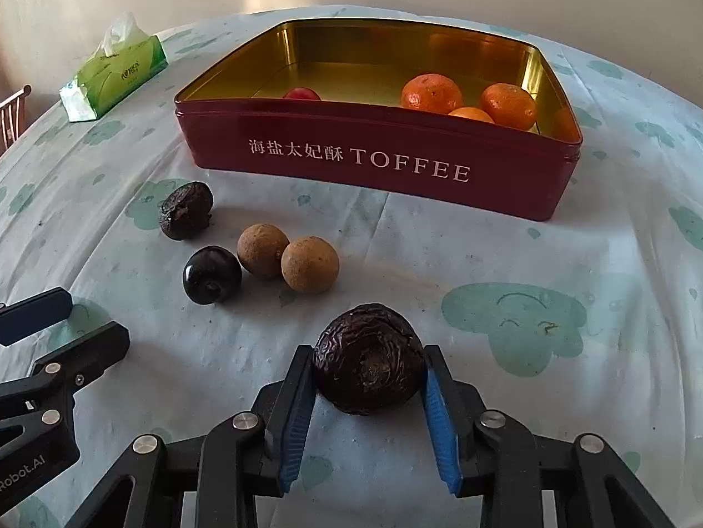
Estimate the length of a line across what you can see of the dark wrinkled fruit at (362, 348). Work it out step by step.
Real size ≈ 3.4 cm
Edge pixels: (350, 309), (383, 410)
Size in pixels = √((383 − 350)² + (410 − 309)²) = 106 px
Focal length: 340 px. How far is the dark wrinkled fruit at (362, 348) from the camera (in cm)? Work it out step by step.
Distance from the camera = focal length × real size / size in pixels = 340 × 3.4 / 106 = 10.9 cm
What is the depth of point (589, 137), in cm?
22.3
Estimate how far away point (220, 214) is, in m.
0.177
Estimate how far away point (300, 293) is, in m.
0.147
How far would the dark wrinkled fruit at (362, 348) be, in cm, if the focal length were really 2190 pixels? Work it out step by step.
Distance from the camera = focal length × real size / size in pixels = 2190 × 3.4 / 106 = 70.2 cm
